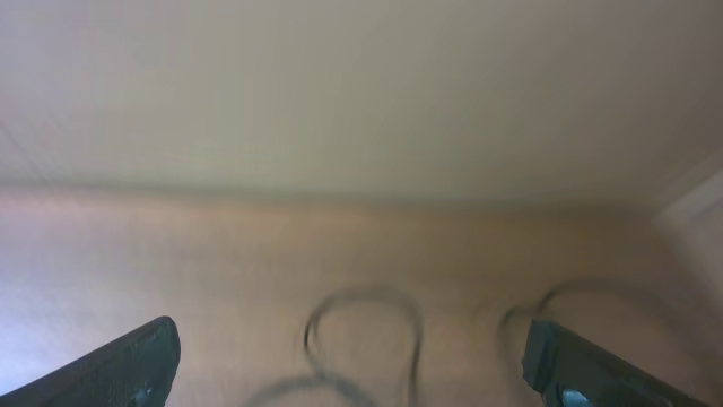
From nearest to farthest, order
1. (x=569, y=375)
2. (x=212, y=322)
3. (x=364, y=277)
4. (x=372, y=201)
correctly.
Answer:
(x=569, y=375)
(x=212, y=322)
(x=364, y=277)
(x=372, y=201)

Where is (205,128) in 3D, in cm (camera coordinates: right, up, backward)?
(-14.5, 7.0, -34.5)

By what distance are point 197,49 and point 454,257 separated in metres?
0.32

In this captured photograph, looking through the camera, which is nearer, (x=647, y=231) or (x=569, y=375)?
(x=569, y=375)

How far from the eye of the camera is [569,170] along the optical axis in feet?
1.42

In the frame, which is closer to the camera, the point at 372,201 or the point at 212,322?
the point at 212,322

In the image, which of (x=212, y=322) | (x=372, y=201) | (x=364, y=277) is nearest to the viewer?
(x=212, y=322)

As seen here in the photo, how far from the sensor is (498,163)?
1.361 ft

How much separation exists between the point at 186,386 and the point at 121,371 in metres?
0.27

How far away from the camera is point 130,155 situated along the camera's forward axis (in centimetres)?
36.7

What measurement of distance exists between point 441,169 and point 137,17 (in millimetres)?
311

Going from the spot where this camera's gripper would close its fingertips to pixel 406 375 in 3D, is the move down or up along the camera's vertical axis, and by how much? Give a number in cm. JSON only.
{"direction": "down", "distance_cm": 12.1}

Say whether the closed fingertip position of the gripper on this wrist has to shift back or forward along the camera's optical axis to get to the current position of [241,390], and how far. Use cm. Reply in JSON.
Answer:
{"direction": "forward", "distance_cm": 20.5}

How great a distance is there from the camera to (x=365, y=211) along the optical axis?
1.413ft

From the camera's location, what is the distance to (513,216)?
46.5 cm

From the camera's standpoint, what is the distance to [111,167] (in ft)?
1.24

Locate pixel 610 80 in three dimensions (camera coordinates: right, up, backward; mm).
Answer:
(231, 111, -332)

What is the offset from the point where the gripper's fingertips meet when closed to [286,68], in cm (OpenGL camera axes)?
(-5.9, 14.5, -20.5)

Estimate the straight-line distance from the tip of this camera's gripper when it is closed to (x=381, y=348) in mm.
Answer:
264

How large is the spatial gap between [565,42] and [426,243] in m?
0.23

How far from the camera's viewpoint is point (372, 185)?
43.2 centimetres

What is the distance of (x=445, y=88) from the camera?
32.8 centimetres

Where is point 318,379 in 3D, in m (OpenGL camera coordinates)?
(-0.035, -0.152, -0.314)

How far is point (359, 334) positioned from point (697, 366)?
14.03 inches

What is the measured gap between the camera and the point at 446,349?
1.138ft

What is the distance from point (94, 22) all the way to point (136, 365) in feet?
0.93

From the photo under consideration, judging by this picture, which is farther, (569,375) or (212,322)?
(212,322)
